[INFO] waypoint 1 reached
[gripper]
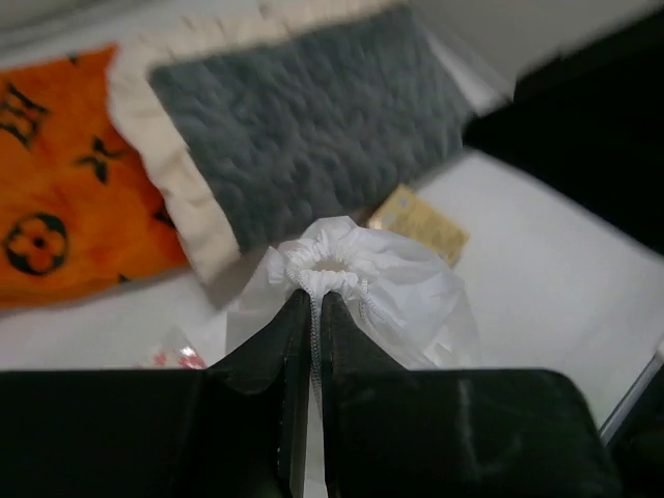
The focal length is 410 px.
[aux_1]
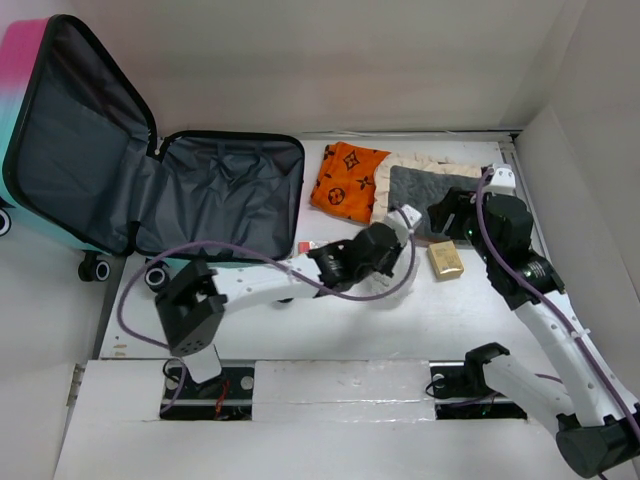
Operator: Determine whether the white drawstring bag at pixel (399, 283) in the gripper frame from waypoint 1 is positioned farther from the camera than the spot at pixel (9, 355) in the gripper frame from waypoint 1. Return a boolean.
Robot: False
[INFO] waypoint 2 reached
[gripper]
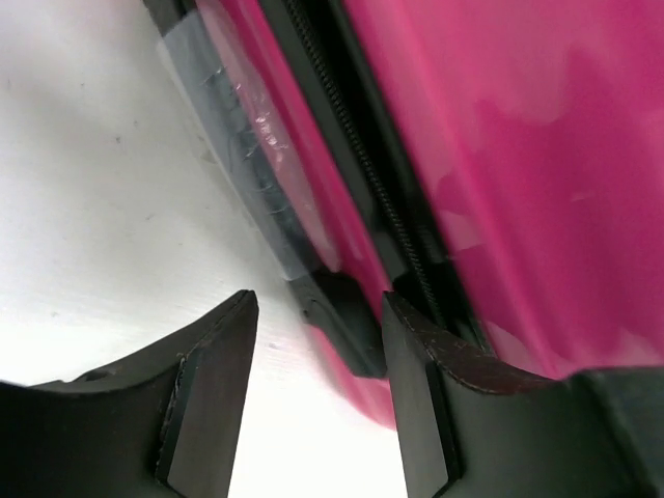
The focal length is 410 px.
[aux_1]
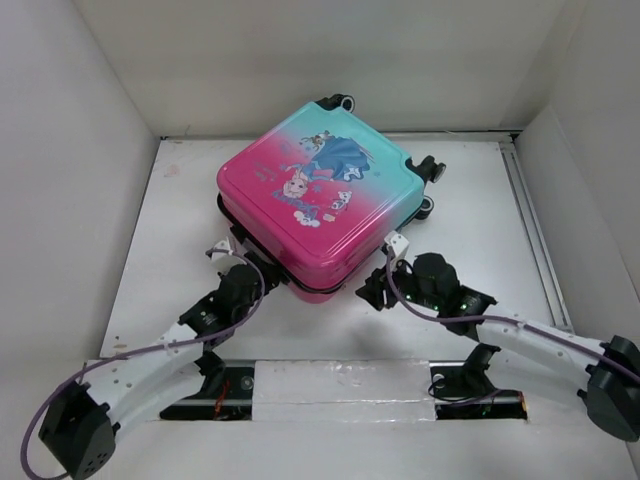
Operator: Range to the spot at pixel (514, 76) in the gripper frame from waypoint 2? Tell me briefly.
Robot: Roughly 11.2 centimeters from the viewpoint.
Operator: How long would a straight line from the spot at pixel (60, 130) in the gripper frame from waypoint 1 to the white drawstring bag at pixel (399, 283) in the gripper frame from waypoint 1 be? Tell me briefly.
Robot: About 40.0 centimeters apart.
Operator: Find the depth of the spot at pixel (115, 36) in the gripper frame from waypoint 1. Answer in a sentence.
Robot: That's 47.9 centimeters.
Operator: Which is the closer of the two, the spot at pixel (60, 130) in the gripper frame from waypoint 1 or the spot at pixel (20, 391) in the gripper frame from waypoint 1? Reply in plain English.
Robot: The spot at pixel (20, 391) in the gripper frame from waypoint 1, it seems.
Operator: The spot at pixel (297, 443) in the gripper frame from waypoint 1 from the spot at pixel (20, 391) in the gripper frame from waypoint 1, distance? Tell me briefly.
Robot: approx 6.9 centimeters
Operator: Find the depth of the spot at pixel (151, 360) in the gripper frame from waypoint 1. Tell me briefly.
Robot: About 35.3 centimeters from the camera.
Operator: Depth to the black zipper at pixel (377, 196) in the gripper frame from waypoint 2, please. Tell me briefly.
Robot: About 15.3 centimeters.
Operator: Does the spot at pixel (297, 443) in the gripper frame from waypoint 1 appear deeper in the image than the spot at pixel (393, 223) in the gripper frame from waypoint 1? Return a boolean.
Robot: False
